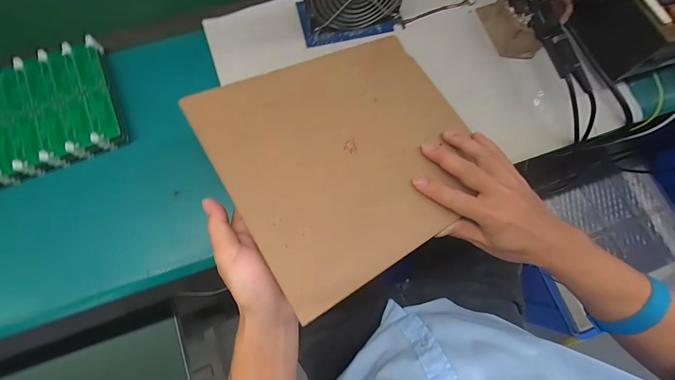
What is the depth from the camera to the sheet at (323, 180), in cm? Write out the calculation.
Opposite edges: (191, 95), (318, 317)
Real size across the line of sight ≈ 26.7 cm
Apparent size = √((318 - 191)² + (317 - 95)²) = 256 px
Focal length ≈ 310 px
Depth = focal length · real size / apparent size = 310 · 26.7 / 256 = 32.3 cm
